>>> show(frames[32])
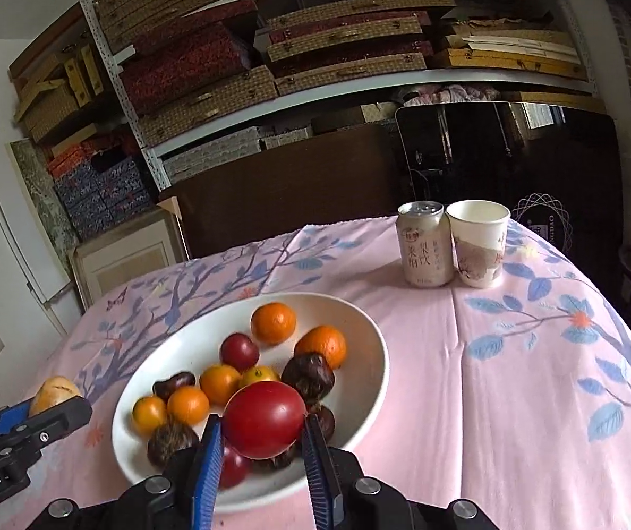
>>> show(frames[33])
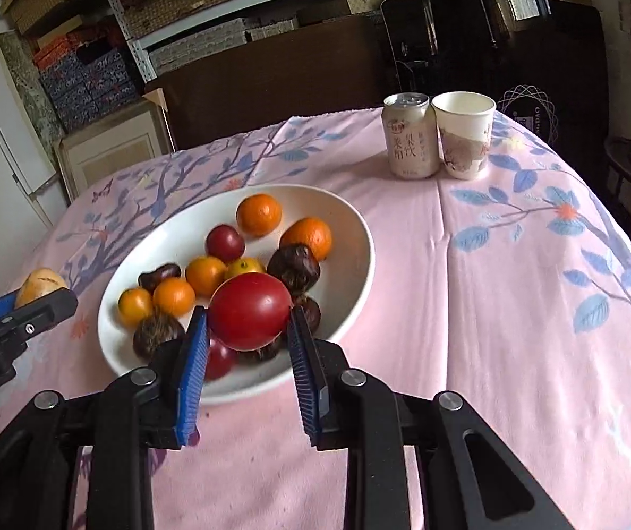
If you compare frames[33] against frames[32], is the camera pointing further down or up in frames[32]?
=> Up
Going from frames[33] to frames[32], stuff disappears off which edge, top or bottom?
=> Bottom
